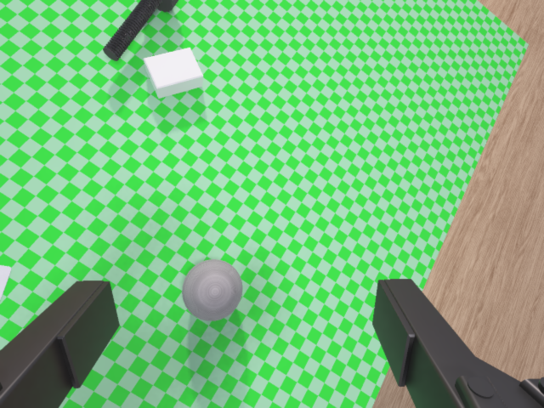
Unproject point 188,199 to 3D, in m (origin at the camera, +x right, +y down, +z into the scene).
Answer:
(-0.106, -0.006, 0.393)

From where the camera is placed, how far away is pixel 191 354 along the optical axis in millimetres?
361

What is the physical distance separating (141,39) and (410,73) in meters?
0.43

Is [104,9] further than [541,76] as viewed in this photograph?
No

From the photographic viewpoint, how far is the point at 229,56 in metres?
0.45

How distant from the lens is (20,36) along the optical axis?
0.38 meters

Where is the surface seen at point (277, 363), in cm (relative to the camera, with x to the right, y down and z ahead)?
(0.7, 19.7, 38.3)

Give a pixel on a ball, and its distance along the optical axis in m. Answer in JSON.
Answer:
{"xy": [212, 290], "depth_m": 0.316}

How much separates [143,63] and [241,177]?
0.20 m

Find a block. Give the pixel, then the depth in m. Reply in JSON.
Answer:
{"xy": [173, 72], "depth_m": 0.393}

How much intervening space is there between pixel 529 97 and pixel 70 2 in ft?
6.51

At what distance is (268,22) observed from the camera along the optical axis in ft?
1.56

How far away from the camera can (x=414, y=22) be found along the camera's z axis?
0.55 meters

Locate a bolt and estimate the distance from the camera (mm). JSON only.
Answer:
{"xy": [134, 25], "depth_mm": 386}

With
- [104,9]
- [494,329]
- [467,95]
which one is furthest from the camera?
[494,329]

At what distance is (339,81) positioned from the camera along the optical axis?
0.49 meters

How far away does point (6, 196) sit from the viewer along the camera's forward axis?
0.34 m

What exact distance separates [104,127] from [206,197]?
152 millimetres

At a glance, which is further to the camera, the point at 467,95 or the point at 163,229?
the point at 467,95

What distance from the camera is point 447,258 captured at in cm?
126.7
